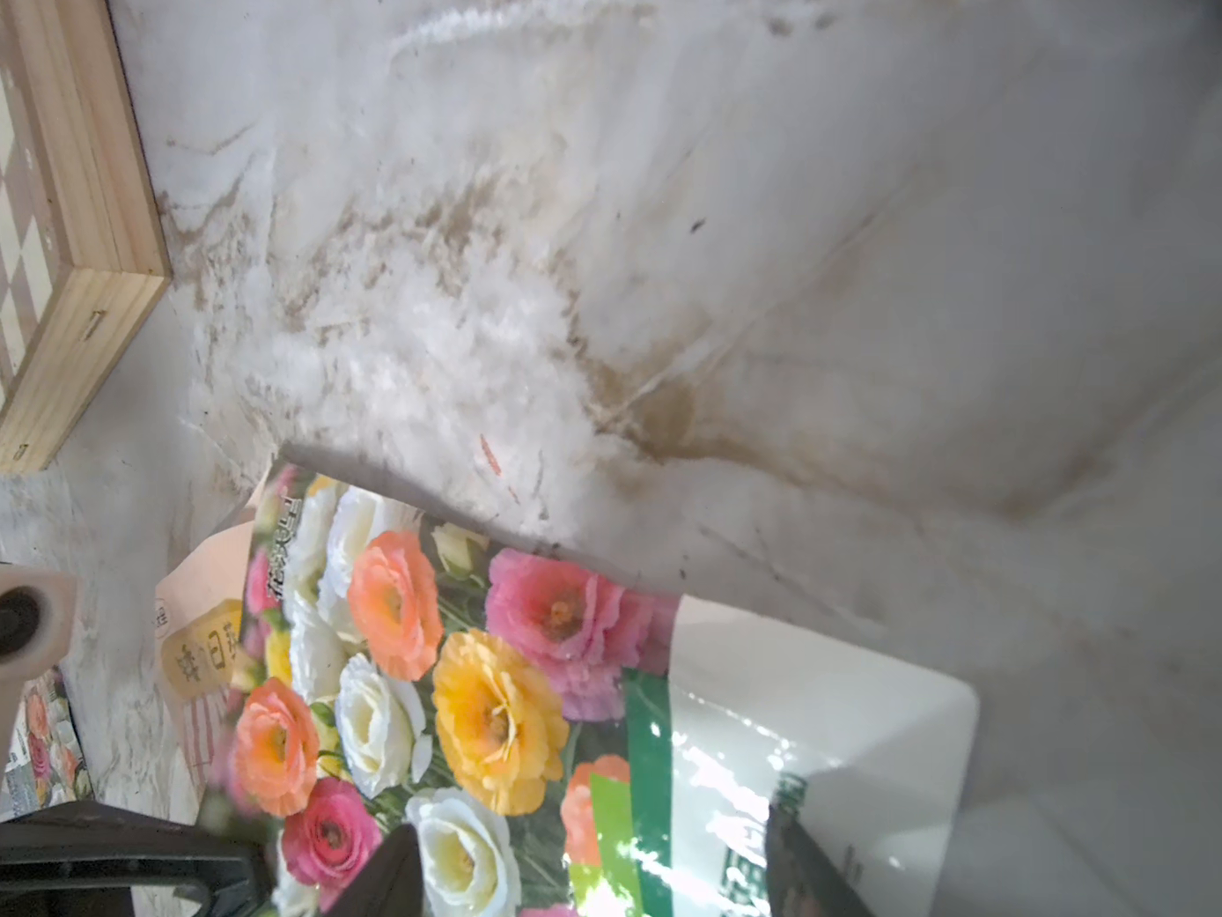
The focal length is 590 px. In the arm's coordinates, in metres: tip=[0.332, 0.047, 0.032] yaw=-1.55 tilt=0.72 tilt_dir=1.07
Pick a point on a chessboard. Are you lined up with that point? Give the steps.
Chessboard: at (47, 257)
Spot straight below the gripper: (644, 812)
Offset right in the picture ≈ -0.213 m
Offset up in the picture ≈ 0.114 m
Picture right, in the arm's axes = (cos(yaw), sin(yaw)) = (cos(-1.55), sin(-1.55)) = (0.021, -1.000)
Picture up, in the arm's axes = (-sin(yaw), cos(yaw)) = (1.000, 0.021)
Move = offset right · picture right + offset up · picture up = -0.213 · (0.021, -1.000) + 0.114 · (1.000, 0.021) = (0.110, 0.215) m
Goal = tip + move = (0.332, 0.047) + (0.110, 0.215) = (0.442, 0.262) m
Length of the move = √(0.110² + 0.215²) = 0.242 m
Lined up (within 0.02 m)? 0.242 ≥ 0.02, so no
